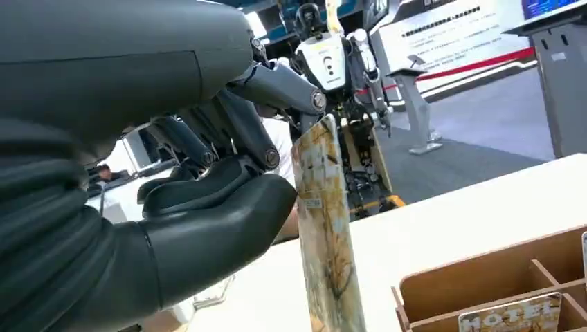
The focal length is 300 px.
| point <300, 308> camera distance | 45.2 cm |
